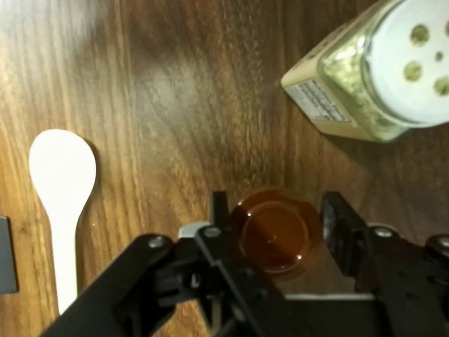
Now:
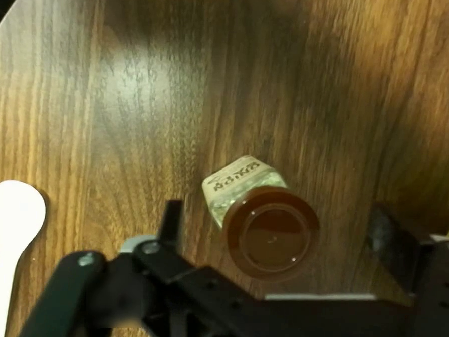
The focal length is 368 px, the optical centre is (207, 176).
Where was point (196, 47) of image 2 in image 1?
out of view
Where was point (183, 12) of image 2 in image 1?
out of view
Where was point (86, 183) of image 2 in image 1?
[136, 121]
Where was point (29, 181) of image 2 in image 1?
[70, 130]
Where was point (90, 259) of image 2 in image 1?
on the gripper
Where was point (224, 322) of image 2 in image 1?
on the gripper
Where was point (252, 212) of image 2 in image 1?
moved
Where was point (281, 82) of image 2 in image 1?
out of view
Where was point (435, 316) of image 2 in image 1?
on the gripper
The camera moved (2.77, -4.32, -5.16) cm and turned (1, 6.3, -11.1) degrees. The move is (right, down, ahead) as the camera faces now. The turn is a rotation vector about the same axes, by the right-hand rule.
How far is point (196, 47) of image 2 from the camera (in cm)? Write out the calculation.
In image 1: out of view, so can't triangulate
Depth ≈ 25.3 cm
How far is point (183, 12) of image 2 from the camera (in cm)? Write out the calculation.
In image 1: out of view, so can't triangulate
Depth ≈ 24.9 cm
